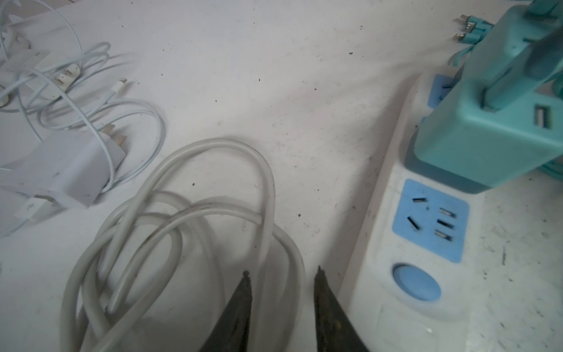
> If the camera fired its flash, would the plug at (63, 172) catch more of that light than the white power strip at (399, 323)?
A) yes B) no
B
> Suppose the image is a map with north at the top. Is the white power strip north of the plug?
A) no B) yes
A
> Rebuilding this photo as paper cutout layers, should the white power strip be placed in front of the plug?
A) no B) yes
B
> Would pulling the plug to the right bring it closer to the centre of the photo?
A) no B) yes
B
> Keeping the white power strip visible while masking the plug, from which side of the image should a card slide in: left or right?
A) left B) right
A
